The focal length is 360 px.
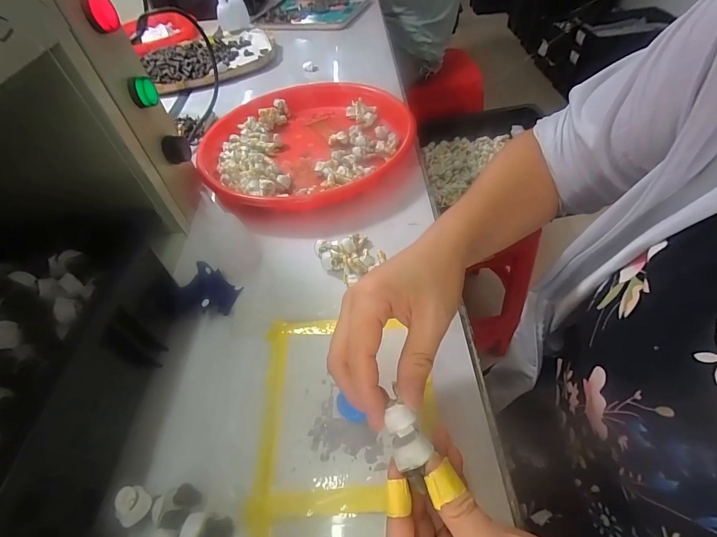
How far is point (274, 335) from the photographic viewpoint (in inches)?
13.04

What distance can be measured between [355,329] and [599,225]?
19.7 centimetres

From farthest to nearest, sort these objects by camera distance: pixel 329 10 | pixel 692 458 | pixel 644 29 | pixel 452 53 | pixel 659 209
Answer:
1. pixel 644 29
2. pixel 452 53
3. pixel 329 10
4. pixel 659 209
5. pixel 692 458

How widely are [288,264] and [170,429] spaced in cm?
18.5

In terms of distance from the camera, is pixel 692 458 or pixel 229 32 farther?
pixel 229 32

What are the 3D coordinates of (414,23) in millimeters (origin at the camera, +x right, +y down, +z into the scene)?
(174, -759, 1111)

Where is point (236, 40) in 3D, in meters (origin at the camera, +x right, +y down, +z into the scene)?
(-0.294, -0.551, 0.865)

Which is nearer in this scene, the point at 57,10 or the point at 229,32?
the point at 57,10

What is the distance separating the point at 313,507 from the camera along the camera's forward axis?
0.788 feet

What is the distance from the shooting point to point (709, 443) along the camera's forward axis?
0.570 feet

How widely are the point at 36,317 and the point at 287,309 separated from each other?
0.197 meters

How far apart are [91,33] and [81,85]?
0.159 feet

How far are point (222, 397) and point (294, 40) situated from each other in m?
0.837

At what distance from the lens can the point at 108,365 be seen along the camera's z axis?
0.300 metres

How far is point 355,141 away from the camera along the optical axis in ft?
1.666

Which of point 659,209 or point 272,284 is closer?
point 659,209

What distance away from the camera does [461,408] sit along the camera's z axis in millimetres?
266

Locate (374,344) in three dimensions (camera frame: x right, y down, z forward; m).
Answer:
(0.009, 0.042, 0.199)

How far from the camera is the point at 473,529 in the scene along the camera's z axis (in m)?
0.177

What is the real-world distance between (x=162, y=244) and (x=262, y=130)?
0.797 feet

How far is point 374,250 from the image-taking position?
0.389 meters

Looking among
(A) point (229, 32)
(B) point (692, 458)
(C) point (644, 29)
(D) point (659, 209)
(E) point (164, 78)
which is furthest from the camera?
(C) point (644, 29)

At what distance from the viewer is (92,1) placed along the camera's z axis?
0.990ft
